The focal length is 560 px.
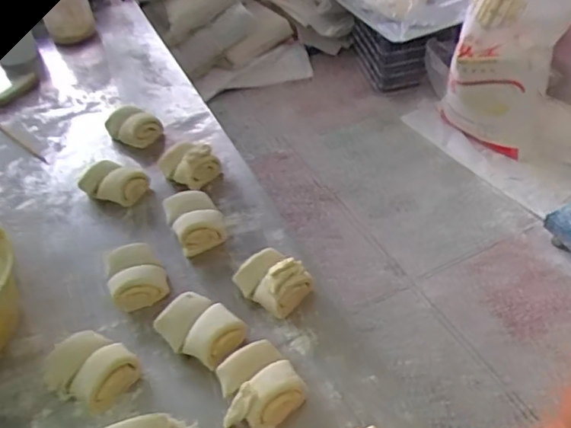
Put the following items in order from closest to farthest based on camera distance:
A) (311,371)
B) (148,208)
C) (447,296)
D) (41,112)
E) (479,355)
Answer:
(311,371), (148,208), (41,112), (479,355), (447,296)

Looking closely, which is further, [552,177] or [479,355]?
[552,177]

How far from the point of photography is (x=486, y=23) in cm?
171.6

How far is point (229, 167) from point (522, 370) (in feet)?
3.212

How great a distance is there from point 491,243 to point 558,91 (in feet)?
2.274

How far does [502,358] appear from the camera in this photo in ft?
4.662

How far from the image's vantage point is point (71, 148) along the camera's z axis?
3.015ft

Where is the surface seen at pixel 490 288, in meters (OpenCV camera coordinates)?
(0.575, 0.208, 1.581)

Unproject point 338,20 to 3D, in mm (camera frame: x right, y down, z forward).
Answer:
(254, -932, 2713)

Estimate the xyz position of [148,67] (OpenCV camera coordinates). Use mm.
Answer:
(-279, -297, 1145)

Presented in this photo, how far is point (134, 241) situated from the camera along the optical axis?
70.8cm

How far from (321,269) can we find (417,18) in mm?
1174

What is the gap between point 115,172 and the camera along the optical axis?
80.4 cm

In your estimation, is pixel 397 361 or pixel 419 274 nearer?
pixel 397 361

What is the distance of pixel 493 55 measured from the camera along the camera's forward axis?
180.3 cm

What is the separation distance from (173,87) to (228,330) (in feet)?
1.978

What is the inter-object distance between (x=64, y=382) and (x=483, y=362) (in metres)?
1.119

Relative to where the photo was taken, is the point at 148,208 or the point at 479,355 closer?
the point at 148,208

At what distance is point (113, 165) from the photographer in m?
0.816

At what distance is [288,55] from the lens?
2779 millimetres

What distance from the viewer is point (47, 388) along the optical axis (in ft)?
1.954

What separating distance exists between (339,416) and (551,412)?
99.9cm

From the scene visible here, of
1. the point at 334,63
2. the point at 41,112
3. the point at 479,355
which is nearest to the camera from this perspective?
the point at 41,112
